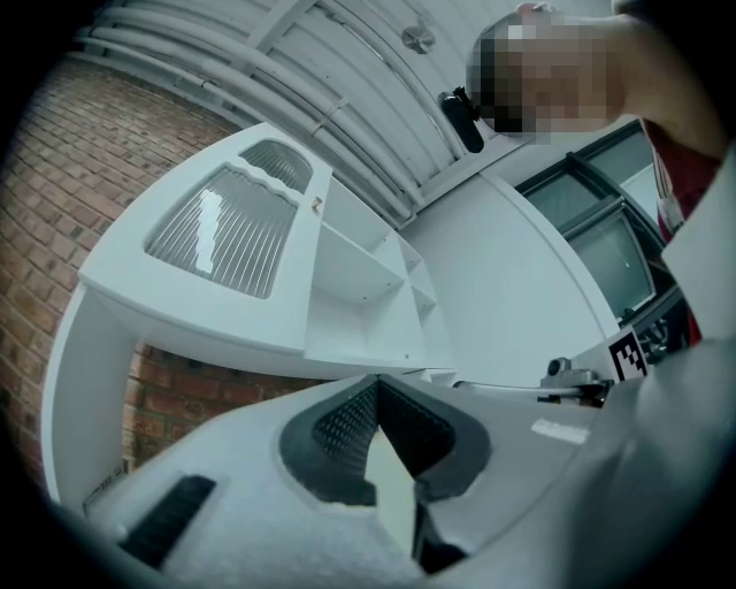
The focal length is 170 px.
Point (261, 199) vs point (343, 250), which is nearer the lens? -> Point (261, 199) is closer.
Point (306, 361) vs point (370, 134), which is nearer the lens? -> Point (306, 361) is closer.
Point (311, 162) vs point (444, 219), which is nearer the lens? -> Point (311, 162) is closer.
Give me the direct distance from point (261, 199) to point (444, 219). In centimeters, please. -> roughly 150.9 cm
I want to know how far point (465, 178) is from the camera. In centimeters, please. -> Depth: 134.8 cm.
